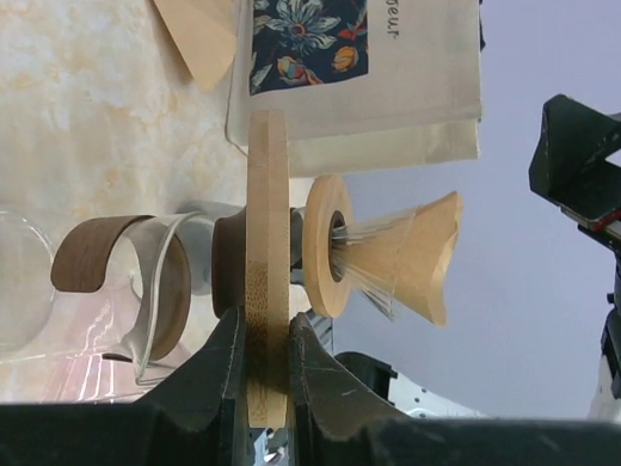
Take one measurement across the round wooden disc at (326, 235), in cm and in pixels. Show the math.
Actual size: about 11.1 cm
Edge pixels: (325, 315), (328, 176)
Size in pixels = sqrt((328 - 325)^2 + (315 - 176)^2) = 139 px
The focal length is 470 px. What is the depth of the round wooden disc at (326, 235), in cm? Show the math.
Depth = focal length * actual size / size in pixels = 470 * 11.1 / 139 = 37.5 cm
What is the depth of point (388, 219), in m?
0.360
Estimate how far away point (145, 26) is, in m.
0.380
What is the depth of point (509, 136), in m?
0.744
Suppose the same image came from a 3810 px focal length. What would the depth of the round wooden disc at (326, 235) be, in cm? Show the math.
Depth = focal length * actual size / size in pixels = 3810 * 11.1 / 139 = 304.3 cm
